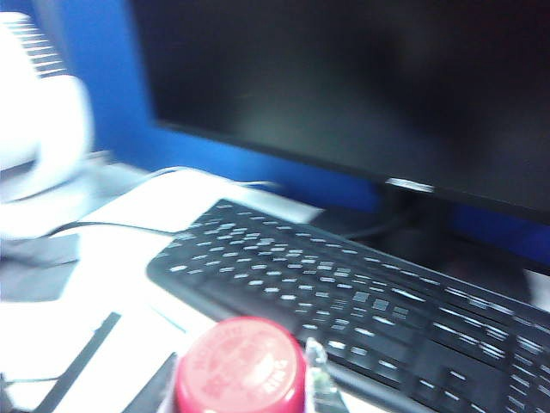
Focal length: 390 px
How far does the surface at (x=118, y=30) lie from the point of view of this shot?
It's roughly 621 mm from the lens.
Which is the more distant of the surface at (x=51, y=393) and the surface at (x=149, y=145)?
The surface at (x=149, y=145) is the more distant one.
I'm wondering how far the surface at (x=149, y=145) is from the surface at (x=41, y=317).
Around 391 mm.
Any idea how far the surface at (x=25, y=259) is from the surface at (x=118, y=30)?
Roughly 385 mm in a straight line.
